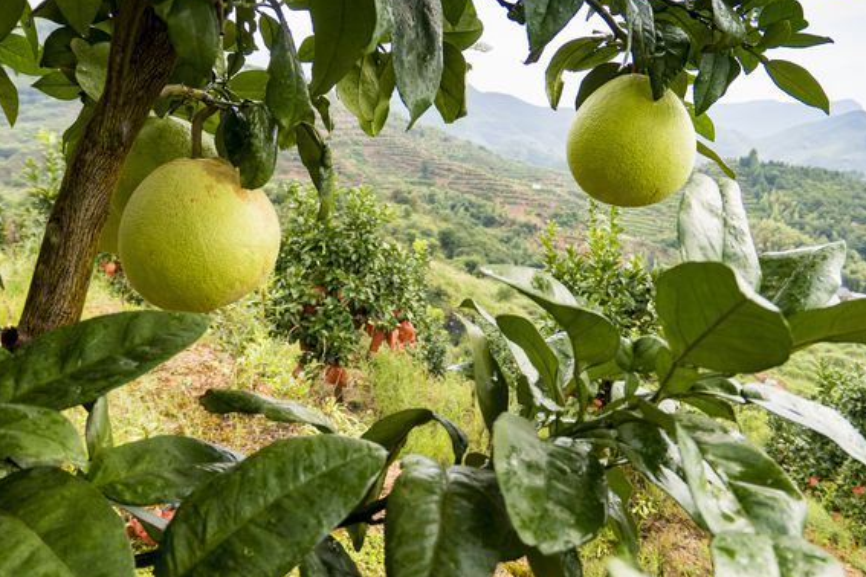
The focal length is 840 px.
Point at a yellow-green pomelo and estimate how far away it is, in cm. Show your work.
Pixel: (197, 237)
Endpoints: (119, 246), (280, 226)
Span in pixels = √((280 − 119)² + (246 − 226)²) = 162 px
True span ≈ 13.4 cm
Depth = focal length × true span / span in pixels = 840 × 13.4 / 162 = 69.5 cm
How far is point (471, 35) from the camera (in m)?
0.811
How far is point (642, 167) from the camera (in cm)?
77.3
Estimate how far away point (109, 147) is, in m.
0.650
